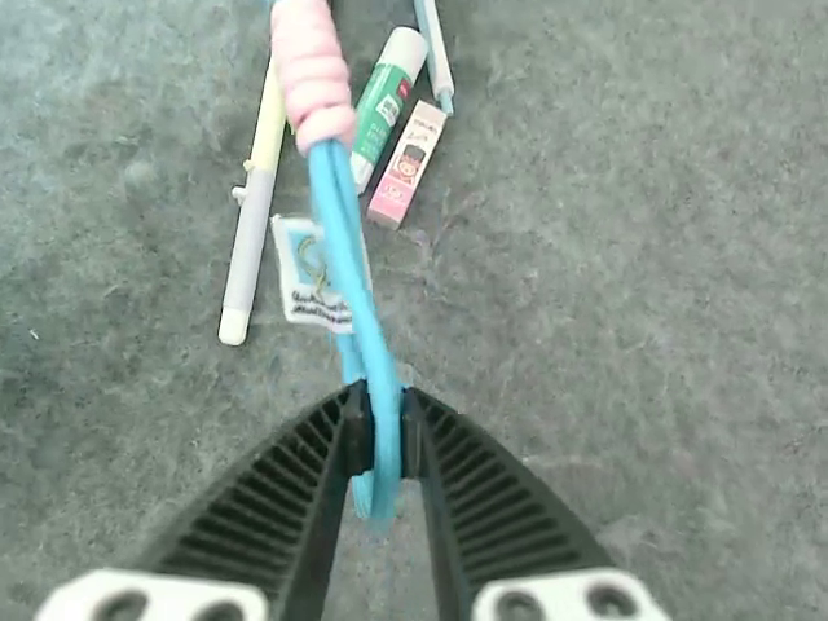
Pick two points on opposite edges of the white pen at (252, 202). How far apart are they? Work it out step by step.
Physical size ~ 1.5 cm
Edge pixels: (238, 200), (269, 205)
Size in the image = sqrt((269 - 238)**2 + (205 - 200)**2) = 31 px
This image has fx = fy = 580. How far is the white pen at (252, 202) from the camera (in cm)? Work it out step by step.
Depth = focal length * physical size / size in the image = 580 * 1.5 / 31 = 28.1 cm
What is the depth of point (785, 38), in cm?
33.9
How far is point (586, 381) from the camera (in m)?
0.282
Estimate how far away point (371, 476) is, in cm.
13.2
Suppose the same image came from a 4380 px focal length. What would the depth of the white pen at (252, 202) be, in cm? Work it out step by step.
Depth = focal length * physical size / size in the image = 4380 * 1.5 / 31 = 211.9 cm
